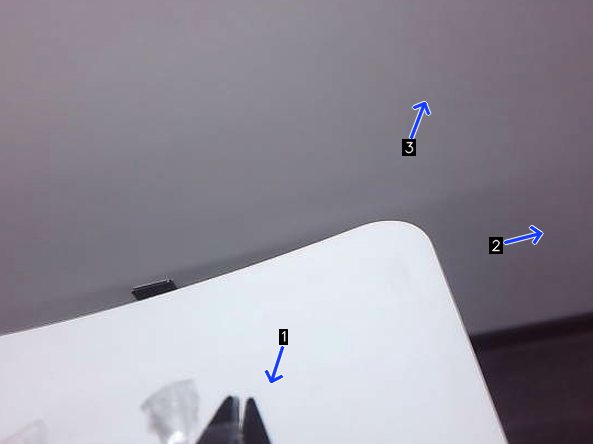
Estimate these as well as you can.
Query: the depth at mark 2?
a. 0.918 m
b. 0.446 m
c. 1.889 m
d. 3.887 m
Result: a. 0.918 m
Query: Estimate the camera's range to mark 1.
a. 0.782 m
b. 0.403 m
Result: b. 0.403 m
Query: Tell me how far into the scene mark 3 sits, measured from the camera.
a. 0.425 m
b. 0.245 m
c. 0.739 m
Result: c. 0.739 m
